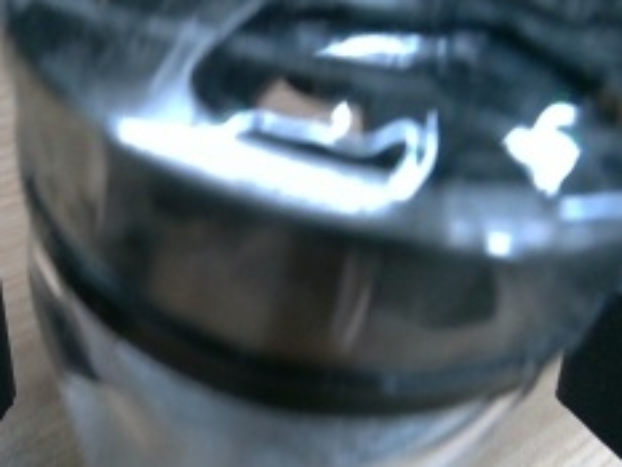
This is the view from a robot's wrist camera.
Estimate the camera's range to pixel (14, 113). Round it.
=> 21 cm, roughly.
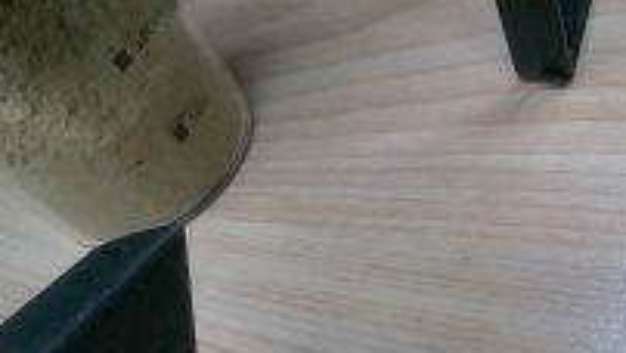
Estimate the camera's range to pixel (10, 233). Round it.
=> 17 cm, roughly.
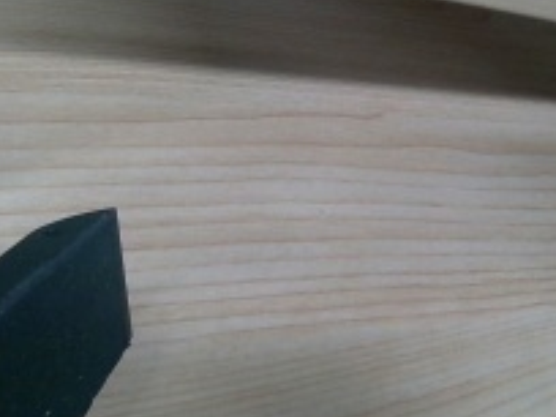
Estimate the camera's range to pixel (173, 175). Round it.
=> 17 cm, roughly.
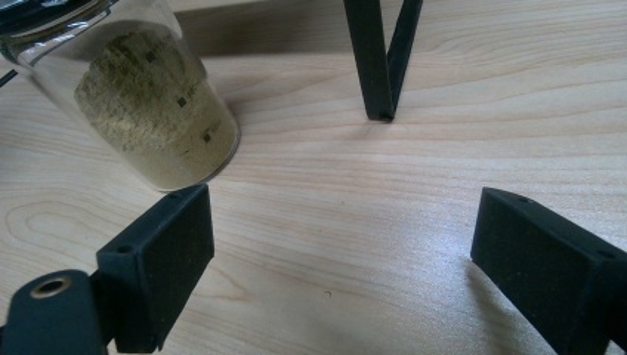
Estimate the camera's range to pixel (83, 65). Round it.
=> 10 cm, roughly.
